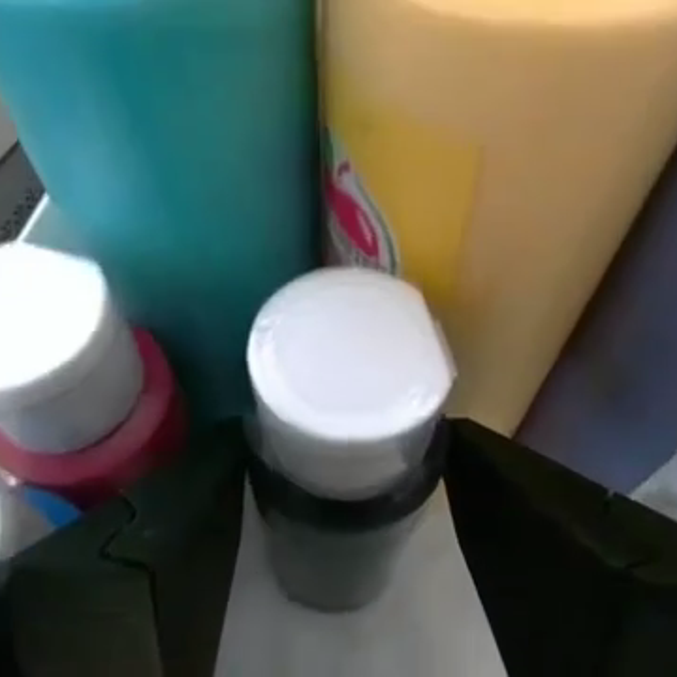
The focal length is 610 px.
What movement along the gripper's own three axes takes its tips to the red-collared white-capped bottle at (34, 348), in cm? 4.3 cm left, then 2.8 cm up, then 2.3 cm back.
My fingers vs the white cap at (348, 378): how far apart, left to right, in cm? 0.3 cm left.
